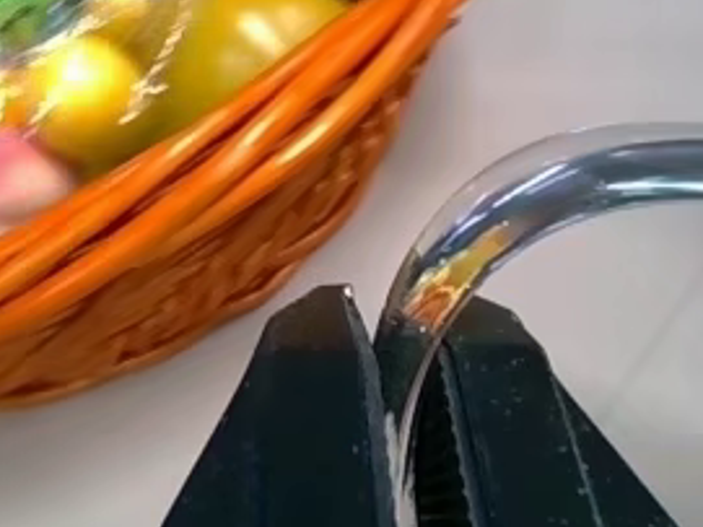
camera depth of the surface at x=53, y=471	24 cm
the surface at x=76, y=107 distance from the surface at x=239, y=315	7 cm
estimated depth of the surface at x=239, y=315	25 cm
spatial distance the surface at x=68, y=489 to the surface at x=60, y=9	11 cm
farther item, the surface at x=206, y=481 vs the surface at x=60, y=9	the surface at x=60, y=9
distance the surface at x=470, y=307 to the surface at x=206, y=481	3 cm
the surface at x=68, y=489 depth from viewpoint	24 cm
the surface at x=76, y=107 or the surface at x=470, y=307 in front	the surface at x=470, y=307
